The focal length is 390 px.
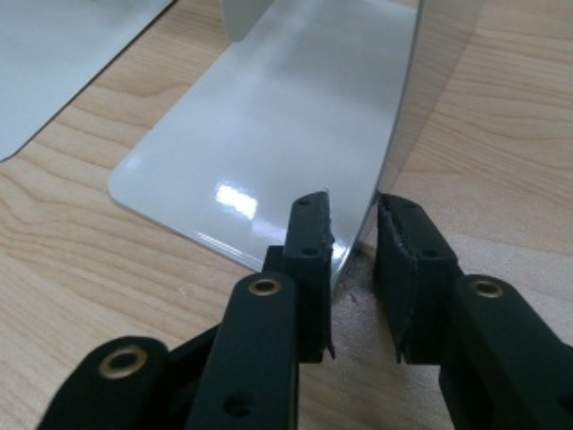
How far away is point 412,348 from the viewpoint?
7.5cm

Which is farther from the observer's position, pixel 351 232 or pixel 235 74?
pixel 235 74

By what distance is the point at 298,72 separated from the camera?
0.506 ft

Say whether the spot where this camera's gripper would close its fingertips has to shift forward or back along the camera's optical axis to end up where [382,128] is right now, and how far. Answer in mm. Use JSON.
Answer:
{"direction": "forward", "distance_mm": 24}

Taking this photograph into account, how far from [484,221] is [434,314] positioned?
0.178 ft

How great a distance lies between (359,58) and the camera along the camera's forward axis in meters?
0.155

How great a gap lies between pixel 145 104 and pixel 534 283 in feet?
0.483

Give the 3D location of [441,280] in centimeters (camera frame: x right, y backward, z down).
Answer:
(2.9, -7.0, 1.2)

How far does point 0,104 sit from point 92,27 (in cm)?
5.3

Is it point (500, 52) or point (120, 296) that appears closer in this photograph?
point (120, 296)

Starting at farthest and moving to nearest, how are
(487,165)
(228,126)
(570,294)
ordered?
(228,126)
(487,165)
(570,294)

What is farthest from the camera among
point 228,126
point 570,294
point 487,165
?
point 228,126

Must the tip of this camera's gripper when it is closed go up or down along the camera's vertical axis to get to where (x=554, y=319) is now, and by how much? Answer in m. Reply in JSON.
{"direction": "down", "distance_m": 0.019}

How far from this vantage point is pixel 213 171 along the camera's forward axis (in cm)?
13.4

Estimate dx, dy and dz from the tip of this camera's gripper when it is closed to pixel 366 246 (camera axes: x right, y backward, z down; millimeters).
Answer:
(5, -2, 1)

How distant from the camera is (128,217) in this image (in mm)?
128

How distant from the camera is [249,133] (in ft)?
0.460

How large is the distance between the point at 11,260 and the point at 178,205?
0.052 meters

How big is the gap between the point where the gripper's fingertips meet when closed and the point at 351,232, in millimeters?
5

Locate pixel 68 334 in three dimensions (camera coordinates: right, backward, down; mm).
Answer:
(-59, -111, 33)

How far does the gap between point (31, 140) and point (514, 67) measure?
186 mm

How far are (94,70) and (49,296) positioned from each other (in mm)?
99

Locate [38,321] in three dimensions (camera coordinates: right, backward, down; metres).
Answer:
(-0.069, -0.114, 0.030)

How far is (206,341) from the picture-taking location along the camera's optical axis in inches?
2.68

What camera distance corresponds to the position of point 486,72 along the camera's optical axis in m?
0.145

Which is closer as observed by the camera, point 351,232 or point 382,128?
point 351,232

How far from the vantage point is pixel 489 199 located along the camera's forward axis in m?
0.117
